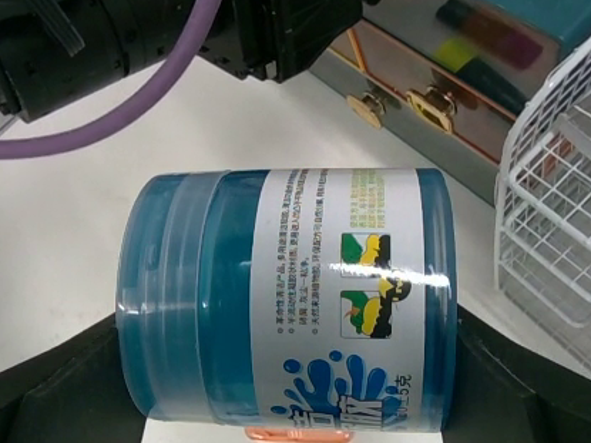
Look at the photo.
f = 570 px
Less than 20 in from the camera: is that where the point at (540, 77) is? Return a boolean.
True
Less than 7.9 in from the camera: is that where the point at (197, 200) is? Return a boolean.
True
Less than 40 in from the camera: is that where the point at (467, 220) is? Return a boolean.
True
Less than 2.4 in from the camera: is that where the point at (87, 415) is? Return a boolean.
False
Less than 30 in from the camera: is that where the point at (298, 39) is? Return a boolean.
True
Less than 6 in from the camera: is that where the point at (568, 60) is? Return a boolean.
False
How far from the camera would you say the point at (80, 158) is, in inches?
Roughly 24.0 in.
